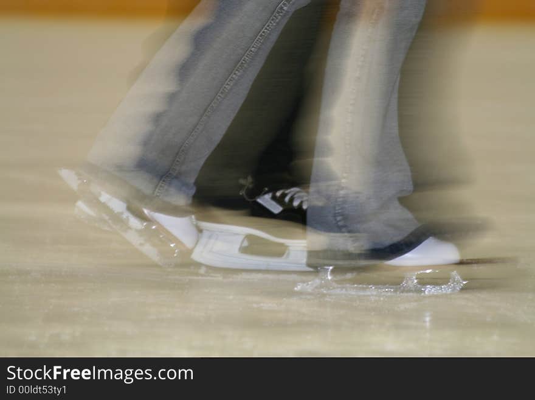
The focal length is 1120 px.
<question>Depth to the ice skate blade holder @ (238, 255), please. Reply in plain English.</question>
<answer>About 178cm.</answer>
